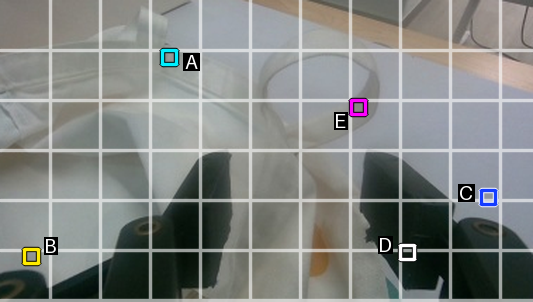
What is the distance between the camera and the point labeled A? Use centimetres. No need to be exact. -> 26 cm.
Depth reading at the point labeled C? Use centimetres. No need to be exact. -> 23 cm.
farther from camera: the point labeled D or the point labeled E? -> The point labeled E.
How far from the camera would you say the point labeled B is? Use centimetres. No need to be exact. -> 21 cm.
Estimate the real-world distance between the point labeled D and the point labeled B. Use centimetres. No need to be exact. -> 24 cm.
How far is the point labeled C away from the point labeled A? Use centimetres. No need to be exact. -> 28 cm.
